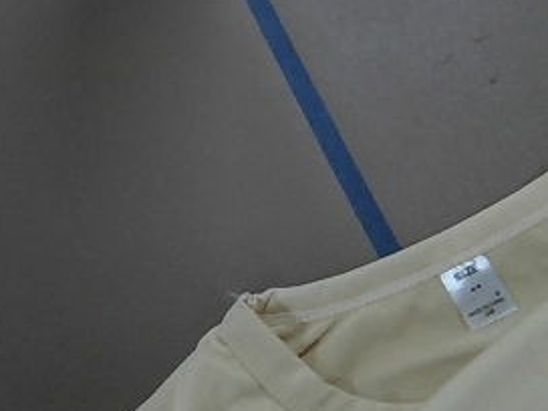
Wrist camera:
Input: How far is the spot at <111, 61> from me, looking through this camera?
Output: 44 cm.
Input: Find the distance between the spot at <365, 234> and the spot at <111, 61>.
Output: 15 cm.
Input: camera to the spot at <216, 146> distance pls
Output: 42 cm.
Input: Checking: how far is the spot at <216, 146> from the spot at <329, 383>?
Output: 12 cm.
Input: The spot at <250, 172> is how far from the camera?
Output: 41 cm.
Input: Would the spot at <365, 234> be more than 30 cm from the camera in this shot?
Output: Yes.
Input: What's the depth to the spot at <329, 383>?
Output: 38 cm.
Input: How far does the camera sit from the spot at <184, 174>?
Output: 42 cm.
